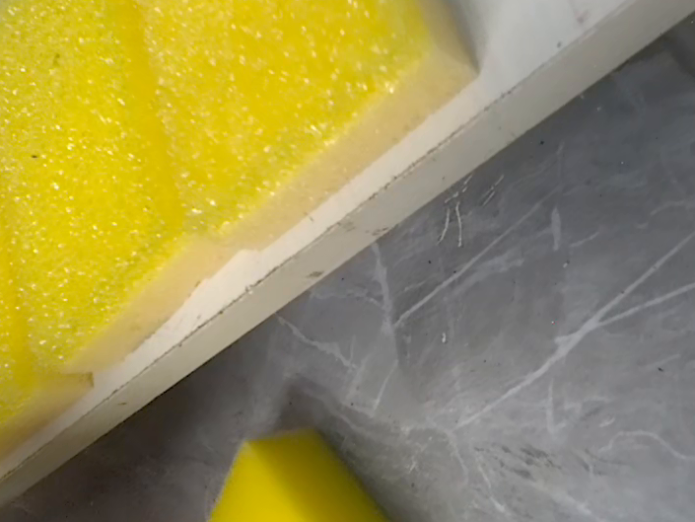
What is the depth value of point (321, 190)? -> 14.8 centimetres
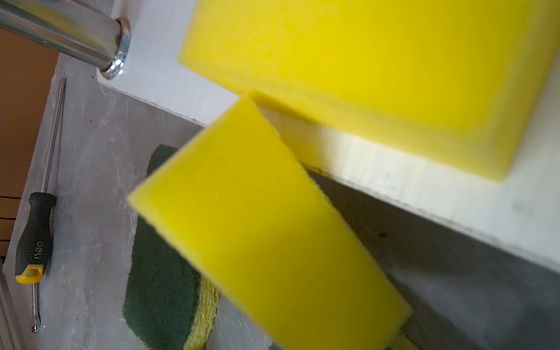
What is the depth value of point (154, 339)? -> 18.7 centimetres
